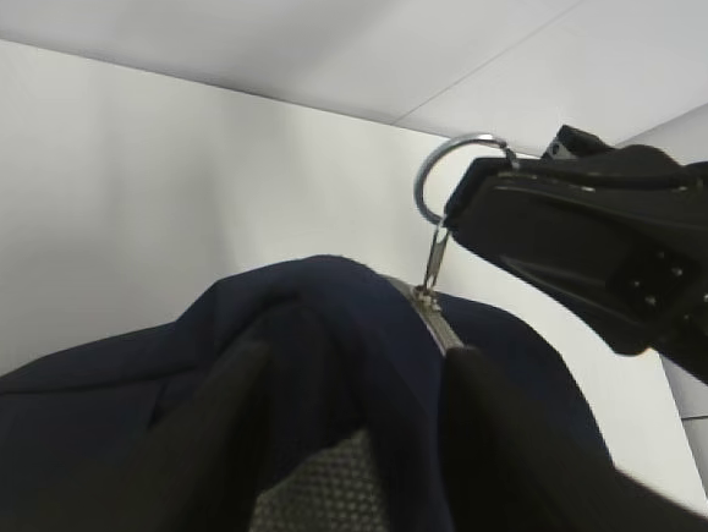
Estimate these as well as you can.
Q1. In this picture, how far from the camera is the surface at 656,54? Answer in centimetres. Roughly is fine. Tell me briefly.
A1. From the viewpoint of this photo, the surface at 656,54 is 55 cm away.

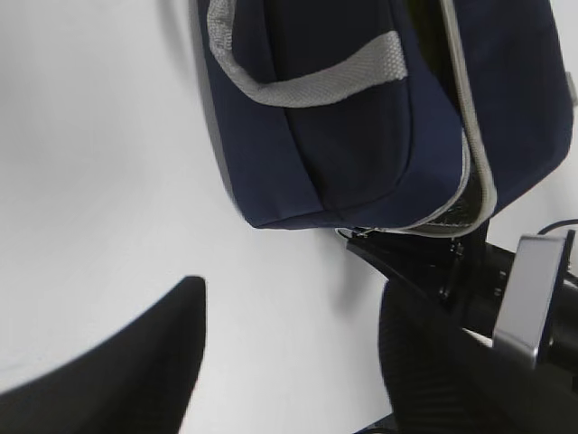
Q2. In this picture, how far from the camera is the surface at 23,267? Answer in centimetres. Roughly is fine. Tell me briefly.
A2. From the viewpoint of this photo, the surface at 23,267 is 32 cm away.

